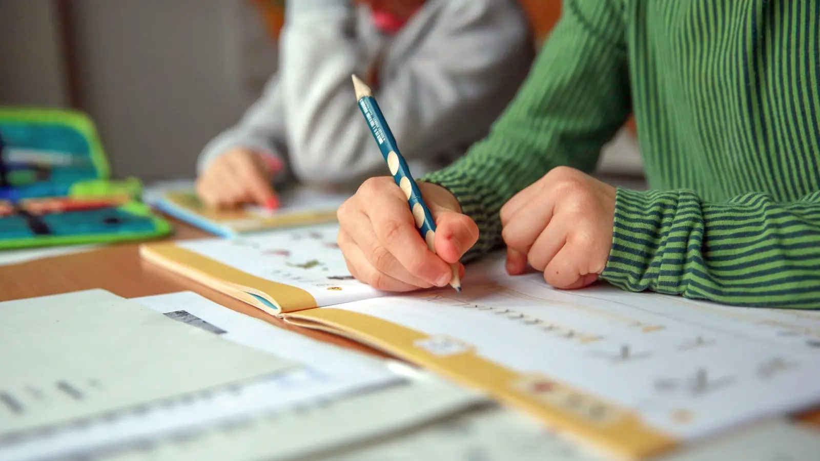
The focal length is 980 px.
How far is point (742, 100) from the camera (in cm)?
72.6
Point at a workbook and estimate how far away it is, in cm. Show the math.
Position in the image: (244, 215)
Opposite edges: (143, 198), (334, 211)
Size in the image = √((334 - 143)² + (211 - 198)²) = 191 px
True size ≈ 20.5 cm
Distance = focal length · true size / size in the image = 980 · 20.5 / 191 = 105.2 cm
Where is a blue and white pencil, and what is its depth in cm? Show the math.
Position in the image: (398, 169)
Opposite edges: (354, 76), (459, 290)
Size in the image = √((459 - 354)² + (290 - 76)²) = 238 px
True size ≈ 16.1 cm
Distance = focal length · true size / size in the image = 980 · 16.1 / 238 = 66.3 cm
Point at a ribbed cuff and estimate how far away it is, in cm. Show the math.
Position in the image: (653, 239)
Opposite edges: (631, 290), (673, 191)
Size in the image = √((673 - 631)² + (290 - 191)²) = 108 px
True size ≈ 7.0 cm
Distance = focal length · true size / size in the image = 980 · 7.0 / 108 = 63.5 cm
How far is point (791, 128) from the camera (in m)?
0.711
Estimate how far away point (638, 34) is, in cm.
83.7
